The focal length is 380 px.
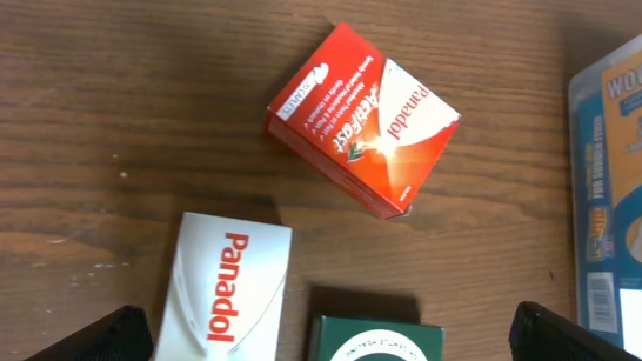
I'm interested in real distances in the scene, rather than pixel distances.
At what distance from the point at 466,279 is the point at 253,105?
0.533ft

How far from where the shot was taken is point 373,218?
0.221 metres

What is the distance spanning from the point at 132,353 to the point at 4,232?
0.132 meters

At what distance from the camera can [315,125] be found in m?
0.192

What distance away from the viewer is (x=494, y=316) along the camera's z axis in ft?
0.744

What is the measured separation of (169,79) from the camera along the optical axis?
21.0cm

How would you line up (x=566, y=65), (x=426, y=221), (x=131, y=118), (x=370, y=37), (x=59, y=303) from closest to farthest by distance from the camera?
1. (x=59, y=303)
2. (x=131, y=118)
3. (x=426, y=221)
4. (x=370, y=37)
5. (x=566, y=65)

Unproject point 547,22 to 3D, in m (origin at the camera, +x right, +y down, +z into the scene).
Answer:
(0.175, -0.122, 0.295)

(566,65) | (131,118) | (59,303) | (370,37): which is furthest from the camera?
(566,65)

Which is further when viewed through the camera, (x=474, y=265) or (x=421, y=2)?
(x=421, y=2)

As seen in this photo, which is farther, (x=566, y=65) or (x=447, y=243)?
(x=566, y=65)

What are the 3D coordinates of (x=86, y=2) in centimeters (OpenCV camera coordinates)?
(-12.7, -9.6, 20.8)

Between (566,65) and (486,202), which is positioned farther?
(566,65)

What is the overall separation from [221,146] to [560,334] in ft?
0.576

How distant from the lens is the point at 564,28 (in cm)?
29.8

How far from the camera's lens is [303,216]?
0.692 ft

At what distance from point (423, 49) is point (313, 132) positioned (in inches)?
4.66

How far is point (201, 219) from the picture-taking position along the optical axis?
0.173 metres

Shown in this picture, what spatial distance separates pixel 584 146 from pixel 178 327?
0.271 m

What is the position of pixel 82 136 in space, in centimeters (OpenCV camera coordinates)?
(-12.0, -2.2, 19.1)

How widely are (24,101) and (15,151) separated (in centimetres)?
2.6

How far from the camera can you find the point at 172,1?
22.0 cm

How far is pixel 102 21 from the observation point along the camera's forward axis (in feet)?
0.681
